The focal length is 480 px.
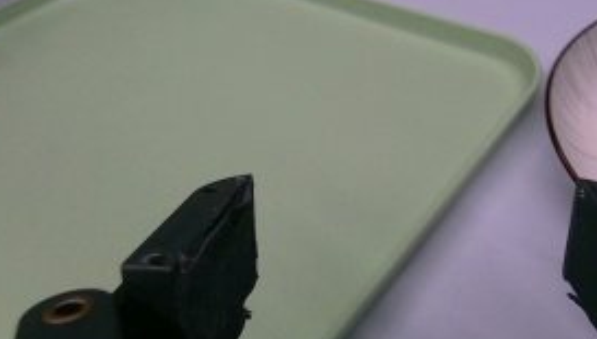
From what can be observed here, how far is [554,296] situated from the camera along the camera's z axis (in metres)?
0.155

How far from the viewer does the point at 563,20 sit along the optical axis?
25.3 cm

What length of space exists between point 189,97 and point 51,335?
0.227 metres

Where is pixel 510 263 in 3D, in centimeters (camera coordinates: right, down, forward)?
(7.9, 3.5, 16.7)

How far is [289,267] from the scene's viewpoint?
0.619 feet

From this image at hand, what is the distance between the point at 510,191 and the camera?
7.38 inches

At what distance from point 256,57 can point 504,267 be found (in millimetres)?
189

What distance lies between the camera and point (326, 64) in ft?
0.887

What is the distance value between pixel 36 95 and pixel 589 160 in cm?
31.7

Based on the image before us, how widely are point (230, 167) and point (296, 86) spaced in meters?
0.062

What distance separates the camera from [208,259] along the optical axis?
77 mm

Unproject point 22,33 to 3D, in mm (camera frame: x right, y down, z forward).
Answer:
(-202, -101, 382)

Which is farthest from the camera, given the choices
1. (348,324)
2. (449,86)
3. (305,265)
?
(449,86)

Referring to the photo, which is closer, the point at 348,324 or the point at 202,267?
the point at 202,267

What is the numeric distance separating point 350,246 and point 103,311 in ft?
0.427

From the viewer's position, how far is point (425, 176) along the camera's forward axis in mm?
201

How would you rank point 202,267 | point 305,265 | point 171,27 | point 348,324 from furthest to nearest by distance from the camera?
1. point 171,27
2. point 305,265
3. point 348,324
4. point 202,267

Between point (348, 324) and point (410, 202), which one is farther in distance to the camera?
point (410, 202)

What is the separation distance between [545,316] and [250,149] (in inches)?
5.93

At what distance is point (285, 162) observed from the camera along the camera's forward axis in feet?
0.746

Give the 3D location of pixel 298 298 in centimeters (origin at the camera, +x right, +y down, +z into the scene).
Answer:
(0.0, 4.8, 17.9)

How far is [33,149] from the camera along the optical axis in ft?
0.925

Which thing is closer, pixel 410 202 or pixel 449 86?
pixel 410 202
